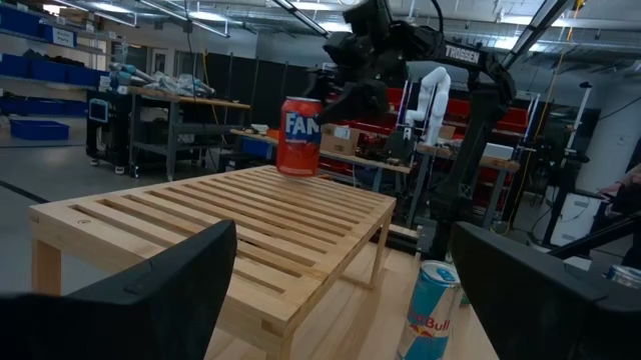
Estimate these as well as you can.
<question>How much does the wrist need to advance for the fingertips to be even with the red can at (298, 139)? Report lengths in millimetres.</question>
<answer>398</answer>
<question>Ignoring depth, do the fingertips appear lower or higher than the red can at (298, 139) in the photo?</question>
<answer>lower</answer>
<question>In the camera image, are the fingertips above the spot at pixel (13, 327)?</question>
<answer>yes</answer>
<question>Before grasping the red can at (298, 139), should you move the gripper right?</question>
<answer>no</answer>
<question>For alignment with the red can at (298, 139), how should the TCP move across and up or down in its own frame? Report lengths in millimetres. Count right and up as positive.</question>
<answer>-48, -53</answer>
